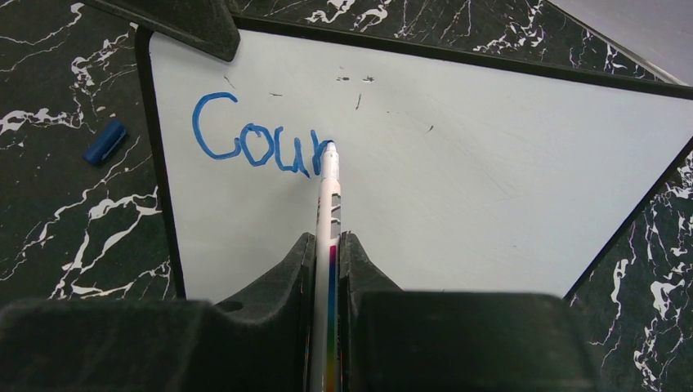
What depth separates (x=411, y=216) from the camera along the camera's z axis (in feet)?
0.721

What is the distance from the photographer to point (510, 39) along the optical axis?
43.8cm

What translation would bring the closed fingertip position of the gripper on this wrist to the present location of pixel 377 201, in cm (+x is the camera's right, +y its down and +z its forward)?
(2.6, -1.7, 6.1)

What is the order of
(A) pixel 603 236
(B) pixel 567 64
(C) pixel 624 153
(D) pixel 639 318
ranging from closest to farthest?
1. (C) pixel 624 153
2. (A) pixel 603 236
3. (D) pixel 639 318
4. (B) pixel 567 64

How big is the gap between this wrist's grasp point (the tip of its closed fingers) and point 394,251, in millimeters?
97

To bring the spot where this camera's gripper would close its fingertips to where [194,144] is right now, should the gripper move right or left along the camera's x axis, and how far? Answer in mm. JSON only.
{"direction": "left", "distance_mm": 69}

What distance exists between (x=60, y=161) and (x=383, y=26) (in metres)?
0.343

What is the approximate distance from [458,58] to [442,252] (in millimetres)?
128

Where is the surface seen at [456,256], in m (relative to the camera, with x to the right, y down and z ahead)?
(0.075, 0.039, 0.244)

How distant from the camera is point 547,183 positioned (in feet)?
0.694

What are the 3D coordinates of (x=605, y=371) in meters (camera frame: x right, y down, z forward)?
(0.252, 0.167, 0.341)

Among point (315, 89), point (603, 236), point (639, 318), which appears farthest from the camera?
point (639, 318)

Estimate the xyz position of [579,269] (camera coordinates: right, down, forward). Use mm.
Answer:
(174, 52, 262)

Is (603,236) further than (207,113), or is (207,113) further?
(603,236)

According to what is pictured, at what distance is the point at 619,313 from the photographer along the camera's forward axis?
36.2cm

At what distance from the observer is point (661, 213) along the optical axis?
410mm

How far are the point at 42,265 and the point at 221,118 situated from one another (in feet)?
0.709

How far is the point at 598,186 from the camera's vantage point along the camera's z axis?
0.216 m

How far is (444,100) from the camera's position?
17.6 cm

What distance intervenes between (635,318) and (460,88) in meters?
0.357

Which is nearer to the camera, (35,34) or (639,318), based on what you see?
(35,34)

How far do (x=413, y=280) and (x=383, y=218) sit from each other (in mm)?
65

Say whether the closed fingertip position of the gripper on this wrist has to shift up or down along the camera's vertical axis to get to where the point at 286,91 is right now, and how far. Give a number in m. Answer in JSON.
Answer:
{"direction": "up", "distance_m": 0.069}

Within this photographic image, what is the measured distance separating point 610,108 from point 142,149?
34.0 centimetres

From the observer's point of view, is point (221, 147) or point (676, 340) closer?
point (221, 147)

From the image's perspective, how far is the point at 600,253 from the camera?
9.99 inches

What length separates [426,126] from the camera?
0.603 ft
